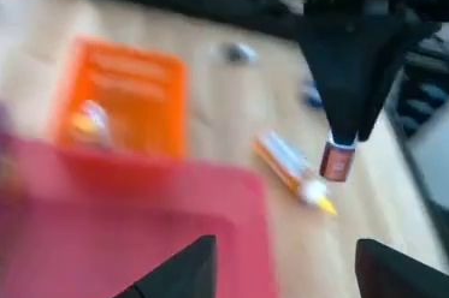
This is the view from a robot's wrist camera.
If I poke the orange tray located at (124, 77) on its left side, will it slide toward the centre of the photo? yes
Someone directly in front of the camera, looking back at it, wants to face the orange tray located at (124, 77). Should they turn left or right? right
